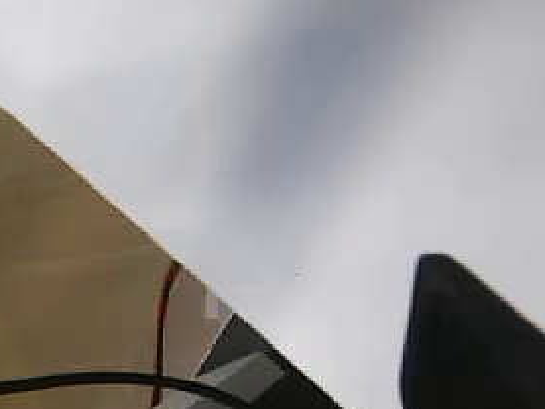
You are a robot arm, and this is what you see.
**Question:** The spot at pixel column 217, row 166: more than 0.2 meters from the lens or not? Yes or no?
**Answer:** yes

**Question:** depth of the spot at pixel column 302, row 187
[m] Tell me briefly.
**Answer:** Estimated at 0.377 meters.

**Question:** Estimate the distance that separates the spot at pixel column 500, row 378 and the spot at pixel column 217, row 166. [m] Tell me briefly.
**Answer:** Just about 0.306 meters.

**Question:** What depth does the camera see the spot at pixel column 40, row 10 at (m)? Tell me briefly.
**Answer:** About 0.447 meters.

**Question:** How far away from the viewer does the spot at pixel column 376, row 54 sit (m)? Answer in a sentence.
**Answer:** That's 0.366 meters.

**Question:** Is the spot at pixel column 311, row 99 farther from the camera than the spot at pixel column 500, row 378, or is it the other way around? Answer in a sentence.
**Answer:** The spot at pixel column 311, row 99 is further.

